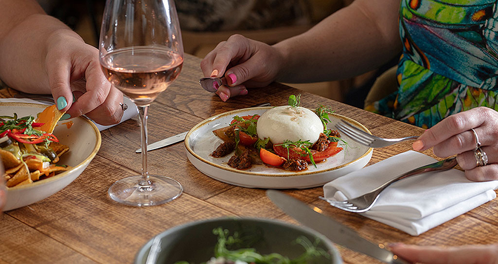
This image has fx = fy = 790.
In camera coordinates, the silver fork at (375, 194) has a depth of 88.8 cm.
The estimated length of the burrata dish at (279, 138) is 16.5 cm.
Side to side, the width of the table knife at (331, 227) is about 1.7 cm.
